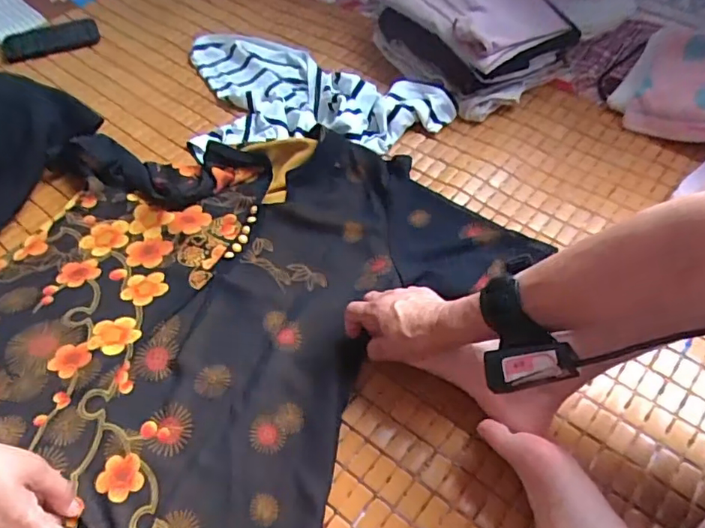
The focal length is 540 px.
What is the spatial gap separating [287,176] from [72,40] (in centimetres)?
59.3

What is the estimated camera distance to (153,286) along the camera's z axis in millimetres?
670

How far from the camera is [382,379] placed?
58.6 cm

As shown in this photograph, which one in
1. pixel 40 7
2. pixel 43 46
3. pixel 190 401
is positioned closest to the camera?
pixel 190 401

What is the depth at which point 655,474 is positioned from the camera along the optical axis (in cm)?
51.1

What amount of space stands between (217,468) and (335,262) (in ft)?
0.92

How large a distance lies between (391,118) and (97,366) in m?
0.52

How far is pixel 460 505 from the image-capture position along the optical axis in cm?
49.4

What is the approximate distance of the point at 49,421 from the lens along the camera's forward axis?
0.56 m

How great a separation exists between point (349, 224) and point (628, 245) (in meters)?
0.40

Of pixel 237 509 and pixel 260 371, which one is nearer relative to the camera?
pixel 237 509

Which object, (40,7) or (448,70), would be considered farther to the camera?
(40,7)

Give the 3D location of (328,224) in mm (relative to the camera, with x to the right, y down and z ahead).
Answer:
(-31, -52, 711)

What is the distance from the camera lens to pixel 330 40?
1001 millimetres

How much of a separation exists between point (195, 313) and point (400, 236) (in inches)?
10.68

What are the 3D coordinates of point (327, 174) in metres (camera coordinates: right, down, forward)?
(-0.035, -0.126, 0.758)

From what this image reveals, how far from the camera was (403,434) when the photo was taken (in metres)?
0.54

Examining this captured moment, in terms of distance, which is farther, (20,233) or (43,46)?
(43,46)

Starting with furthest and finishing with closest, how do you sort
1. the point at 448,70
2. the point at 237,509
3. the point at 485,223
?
the point at 448,70 > the point at 485,223 > the point at 237,509

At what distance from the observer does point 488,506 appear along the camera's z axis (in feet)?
1.62

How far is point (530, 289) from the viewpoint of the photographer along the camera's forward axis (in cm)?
41.8

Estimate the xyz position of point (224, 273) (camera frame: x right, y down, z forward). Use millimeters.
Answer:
(-157, 12, 663)

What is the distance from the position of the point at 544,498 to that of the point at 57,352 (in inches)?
20.97
